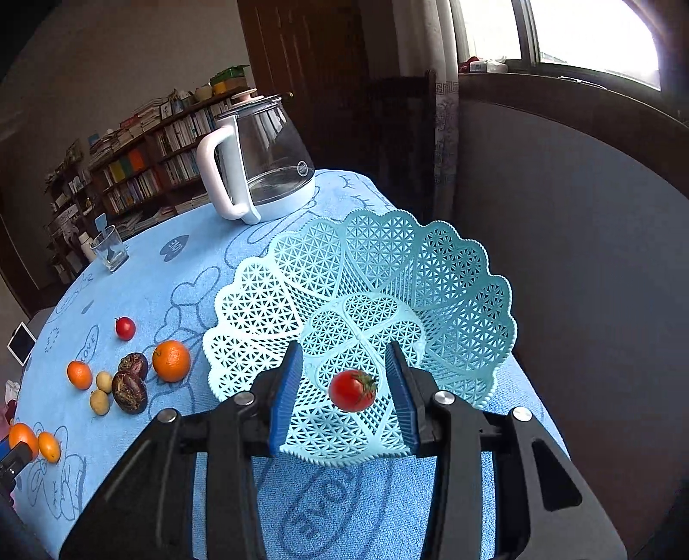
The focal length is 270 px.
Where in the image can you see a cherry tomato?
(352,390)

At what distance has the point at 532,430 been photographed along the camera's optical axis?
0.05 meters

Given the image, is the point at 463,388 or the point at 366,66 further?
the point at 366,66

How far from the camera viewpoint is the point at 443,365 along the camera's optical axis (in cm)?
16.8

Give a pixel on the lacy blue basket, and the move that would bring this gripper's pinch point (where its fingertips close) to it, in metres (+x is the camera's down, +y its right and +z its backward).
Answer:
(452, 280), offset (-0.038, 0.089, -0.072)

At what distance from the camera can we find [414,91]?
853 mm

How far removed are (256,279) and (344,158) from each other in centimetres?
184.5

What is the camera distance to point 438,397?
0.07 metres

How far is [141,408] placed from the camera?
17.4 cm

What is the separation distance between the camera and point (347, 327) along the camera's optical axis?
21.7 centimetres

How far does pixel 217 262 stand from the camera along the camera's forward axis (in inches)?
12.69

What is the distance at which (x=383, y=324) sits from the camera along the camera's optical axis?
213 millimetres

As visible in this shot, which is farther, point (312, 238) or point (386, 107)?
point (386, 107)

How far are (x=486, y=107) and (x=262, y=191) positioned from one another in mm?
800

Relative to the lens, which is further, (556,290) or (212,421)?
(556,290)

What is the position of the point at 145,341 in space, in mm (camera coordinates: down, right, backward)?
(70, -231, -243)

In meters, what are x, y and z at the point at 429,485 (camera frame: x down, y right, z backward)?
(0.120, 0.052, -0.115)

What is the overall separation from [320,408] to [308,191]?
33.2 cm

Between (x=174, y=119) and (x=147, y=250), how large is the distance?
1625 mm
